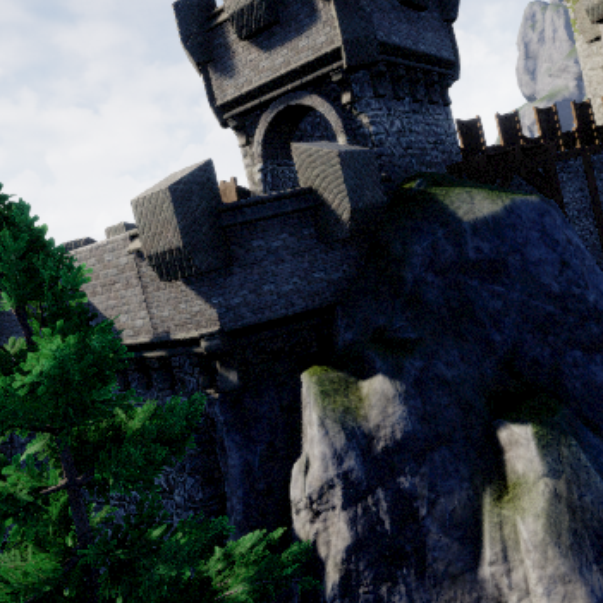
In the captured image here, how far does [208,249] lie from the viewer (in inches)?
445

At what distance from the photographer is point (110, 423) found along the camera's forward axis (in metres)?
8.80

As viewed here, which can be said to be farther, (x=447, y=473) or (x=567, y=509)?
(x=447, y=473)

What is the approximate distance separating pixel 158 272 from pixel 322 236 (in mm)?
3460

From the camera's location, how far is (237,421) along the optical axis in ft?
40.1

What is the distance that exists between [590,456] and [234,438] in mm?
6938

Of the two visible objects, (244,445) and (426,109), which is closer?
(244,445)

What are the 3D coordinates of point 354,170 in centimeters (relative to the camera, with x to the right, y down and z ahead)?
(114, -277, 1126)

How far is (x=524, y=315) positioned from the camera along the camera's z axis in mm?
11216

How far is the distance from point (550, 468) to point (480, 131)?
14476 millimetres

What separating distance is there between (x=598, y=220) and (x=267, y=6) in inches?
595

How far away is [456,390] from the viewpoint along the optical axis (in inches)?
406

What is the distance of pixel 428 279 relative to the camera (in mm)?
11478

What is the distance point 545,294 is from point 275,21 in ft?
31.7

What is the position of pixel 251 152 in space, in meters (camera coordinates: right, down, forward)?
(-1.44, -4.54, 16.42)

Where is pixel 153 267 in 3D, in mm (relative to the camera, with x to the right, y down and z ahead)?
(-2995, -779, 11867)

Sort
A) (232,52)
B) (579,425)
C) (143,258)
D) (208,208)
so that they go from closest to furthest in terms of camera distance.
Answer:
(579,425), (208,208), (143,258), (232,52)

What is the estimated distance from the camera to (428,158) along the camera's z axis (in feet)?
50.3

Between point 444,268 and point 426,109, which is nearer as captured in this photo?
point 444,268

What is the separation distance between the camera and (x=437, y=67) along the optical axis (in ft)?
51.1

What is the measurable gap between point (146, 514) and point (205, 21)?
1364cm

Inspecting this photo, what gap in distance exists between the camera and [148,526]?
728 centimetres

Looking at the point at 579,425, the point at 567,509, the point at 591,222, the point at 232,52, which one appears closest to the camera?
the point at 567,509
